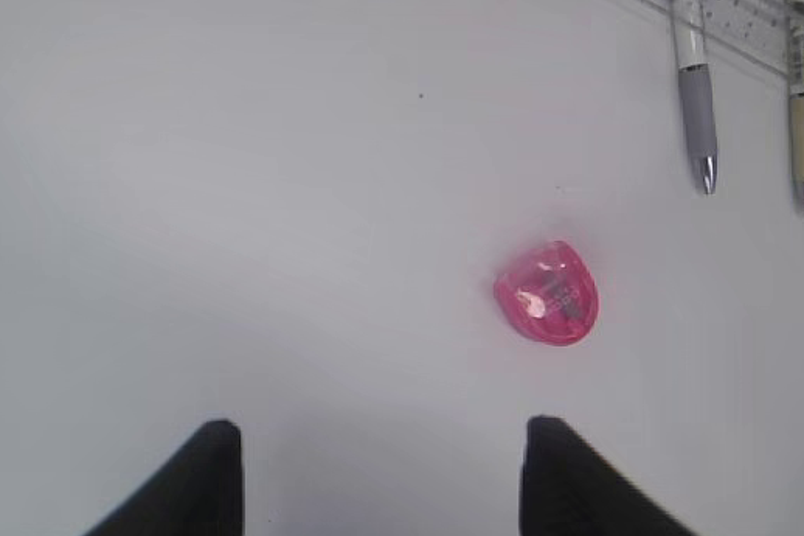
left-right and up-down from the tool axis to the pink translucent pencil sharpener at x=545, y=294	right by 6.9 cm and down by 4.9 cm
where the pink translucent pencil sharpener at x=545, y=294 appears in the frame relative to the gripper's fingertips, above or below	above
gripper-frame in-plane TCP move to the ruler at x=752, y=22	right by 16.6 cm and up by 5.4 cm
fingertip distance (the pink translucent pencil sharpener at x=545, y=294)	20.9 cm
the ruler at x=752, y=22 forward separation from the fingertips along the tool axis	26.1 cm
